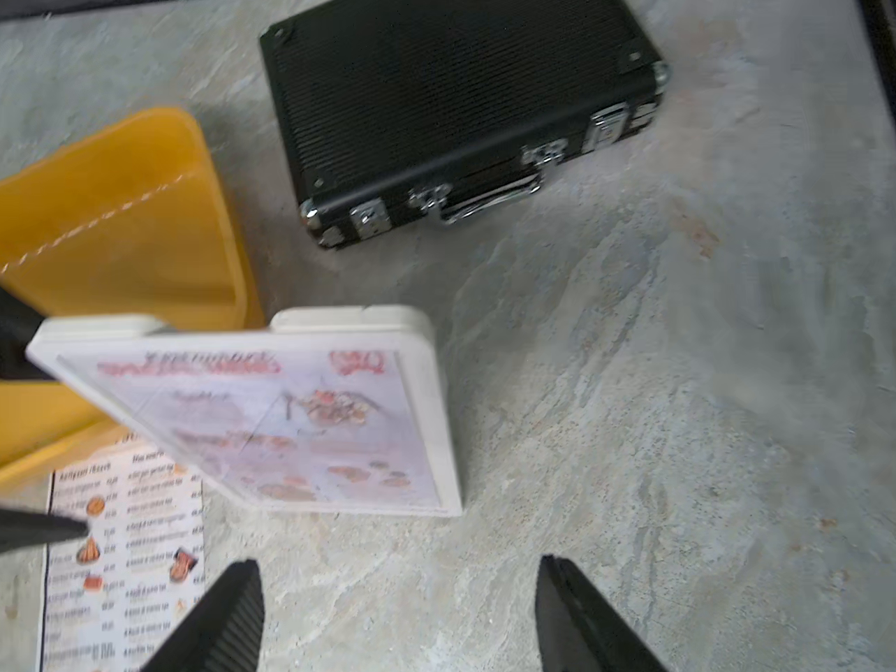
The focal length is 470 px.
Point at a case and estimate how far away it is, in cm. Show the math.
Pixel: (487, 66)
Edges: (287, 159), (629, 11)
Size in pixels = sqrt((629 - 287)**2 + (159 - 11)**2) = 373 px
Physical size ~ 28.8 cm
Distance from the camera = focal length * physical size / size in pixels = 470 * 28.8 / 373 = 36.3 cm
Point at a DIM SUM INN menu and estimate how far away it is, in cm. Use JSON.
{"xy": [123, 583], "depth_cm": 35.9}
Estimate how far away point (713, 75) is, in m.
0.405
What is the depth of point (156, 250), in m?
0.448
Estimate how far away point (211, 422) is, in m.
0.220
